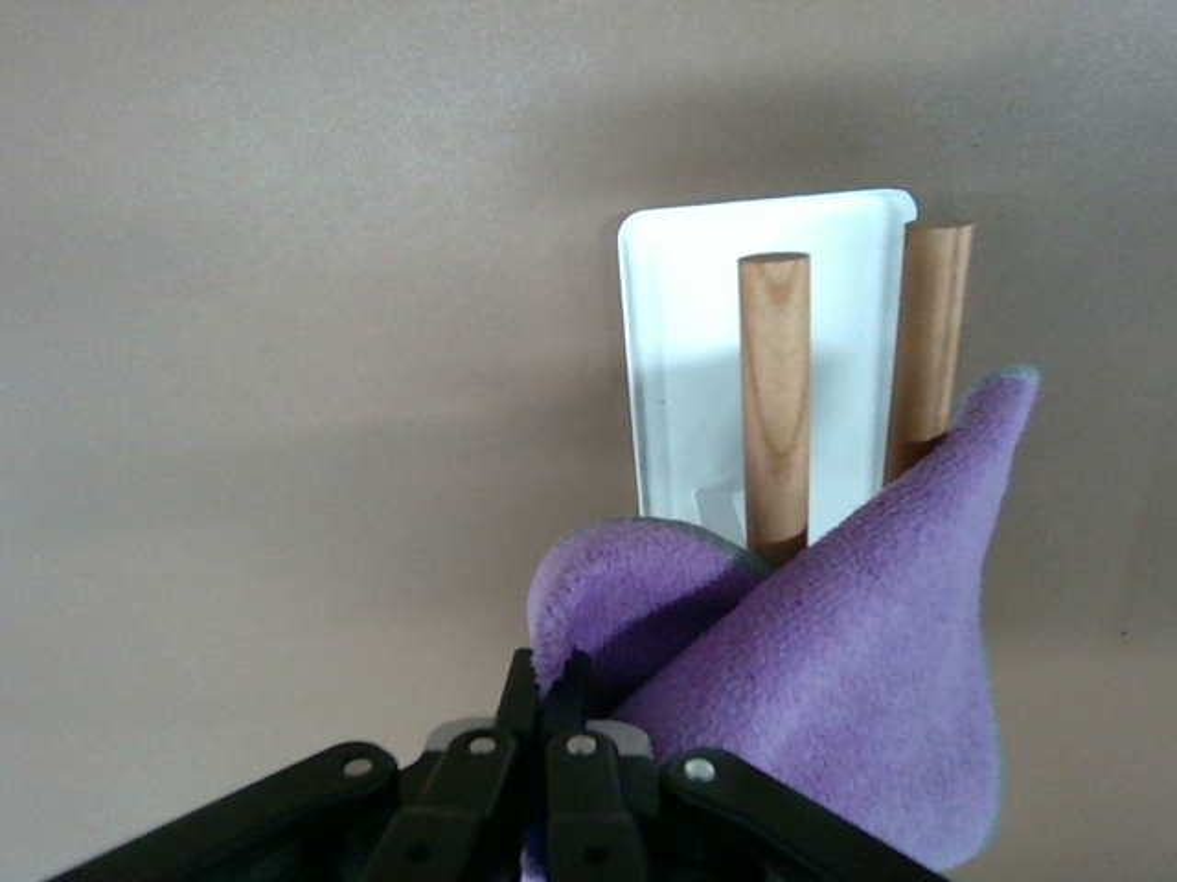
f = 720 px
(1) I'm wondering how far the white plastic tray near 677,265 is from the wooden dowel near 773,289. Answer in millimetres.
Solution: 124
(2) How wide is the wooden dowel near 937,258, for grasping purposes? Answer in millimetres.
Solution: 14
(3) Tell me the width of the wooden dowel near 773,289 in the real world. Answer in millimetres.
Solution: 14
